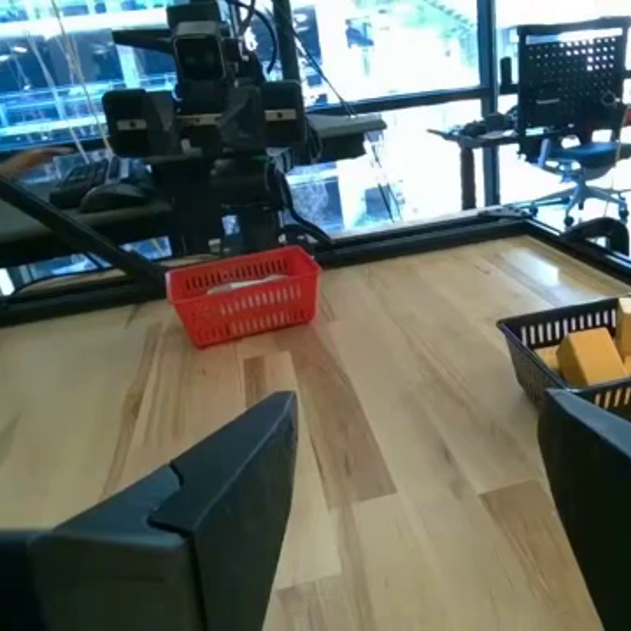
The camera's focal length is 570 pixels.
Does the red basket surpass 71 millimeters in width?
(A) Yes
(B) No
(A)
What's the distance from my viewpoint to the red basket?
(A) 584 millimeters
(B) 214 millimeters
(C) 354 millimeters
(A)
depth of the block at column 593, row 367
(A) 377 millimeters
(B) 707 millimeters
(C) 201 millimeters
(A)
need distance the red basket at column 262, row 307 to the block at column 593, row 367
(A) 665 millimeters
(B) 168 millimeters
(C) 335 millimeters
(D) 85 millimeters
(C)
